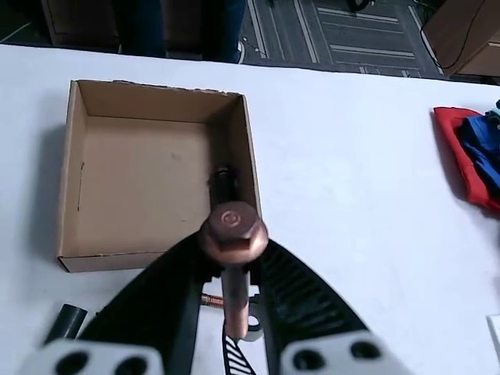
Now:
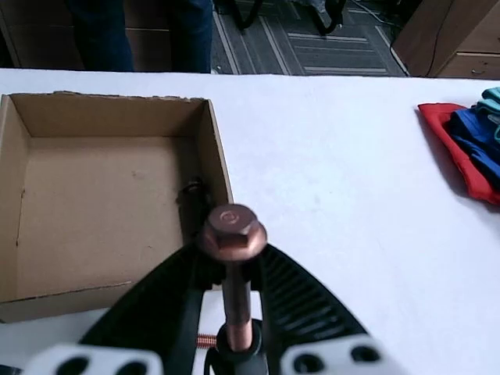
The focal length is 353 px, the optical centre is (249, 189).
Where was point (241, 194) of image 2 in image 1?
[263, 181]
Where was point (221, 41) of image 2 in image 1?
[249, 11]
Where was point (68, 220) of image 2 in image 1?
[118, 192]
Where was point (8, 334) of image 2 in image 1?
[71, 281]
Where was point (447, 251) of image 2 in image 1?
[439, 246]
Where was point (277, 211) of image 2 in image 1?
[293, 198]
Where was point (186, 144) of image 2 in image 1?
[218, 131]
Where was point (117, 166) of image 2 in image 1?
[159, 147]
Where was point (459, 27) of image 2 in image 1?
[493, 18]
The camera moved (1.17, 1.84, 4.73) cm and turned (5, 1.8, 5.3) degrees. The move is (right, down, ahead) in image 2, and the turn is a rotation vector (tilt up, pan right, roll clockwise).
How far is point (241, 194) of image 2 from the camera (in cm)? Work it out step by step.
In image 1: (263, 181)
Lens distortion: small
Without the rotation = (263, 181) rotated by (-5, -1.8, -5.3) degrees = (253, 211)
Shift in y = 211 - 194 = 17 px
Pixels from centre = 211 - 189 = 22 px
Depth = (focal length * move down - pixels from centre * move ahead) / shift = (353 * 1.84 - 22 * 4.73) / 17 = (649.52 - 104.06) / 17 = 545.46 / 17 = 32.1 cm
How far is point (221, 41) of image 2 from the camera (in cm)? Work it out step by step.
In image 1: (249, 11)
Lens distortion: small
Without the rotation = (249, 11) rotated by (-5, -1.8, -5.3) degrees = (224, 49)
Shift in y = 49 - 41 = 8 px, too small to triangulate
Depth ~ 157.6 cm
